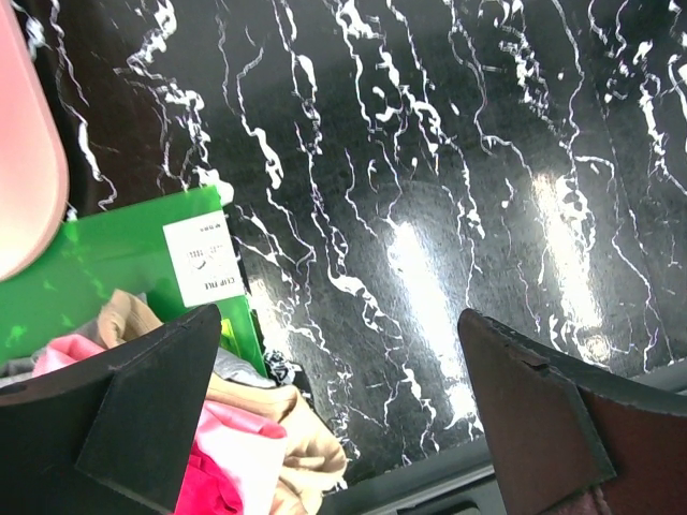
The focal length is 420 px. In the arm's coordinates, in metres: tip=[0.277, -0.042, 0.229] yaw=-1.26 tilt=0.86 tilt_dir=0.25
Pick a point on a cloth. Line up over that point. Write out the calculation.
Cloth: pixel (208, 493)
Going straight down, the gripper lands at: (325, 280)
Error right in the picture ≈ -0.079 m
Error up in the picture ≈ -0.137 m
Picture right, in the arm's axes = (cos(yaw), sin(yaw)) = (cos(-1.26), sin(-1.26)) = (0.306, -0.952)
Picture up, in the arm's axes = (-sin(yaw), cos(yaw)) = (0.952, 0.306)
Move = error right * picture right + error up * picture up = -0.079 * (0.306, -0.952) + (-0.137) * (0.952, 0.306) = (-0.155, 0.033) m
New position = tip + move = (0.277, -0.042) + (-0.155, 0.033) = (0.122, -0.009) m
Length of the move = sqrt((-0.155)^2 + 0.033^2) = 0.158 m
Lined up before moving (within 0.02 m)? 0.158 >= 0.02, so no
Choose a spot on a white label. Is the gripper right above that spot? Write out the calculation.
White label: pixel (199, 240)
Going straight down, the gripper lands at: (325, 280)
Error right in the picture ≈ -0.106 m
Error up in the picture ≈ 0.033 m
Picture right, in the arm's axes = (cos(yaw), sin(yaw)) = (cos(-1.26), sin(-1.26)) = (0.306, -0.952)
Picture up, in the arm's axes = (-sin(yaw), cos(yaw)) = (0.952, 0.306)
Move = error right * picture right + error up * picture up = -0.106 * (0.306, -0.952) + 0.033 * (0.952, 0.306) = (-0.001, 0.111) m
New position = tip + move = (0.277, -0.042) + (-0.001, 0.111) = (0.276, 0.069) m
Length of the move = sqrt((-0.001)^2 + 0.111^2) = 0.111 m
Lined up (within 0.02 m)? 0.111 >= 0.02, so no
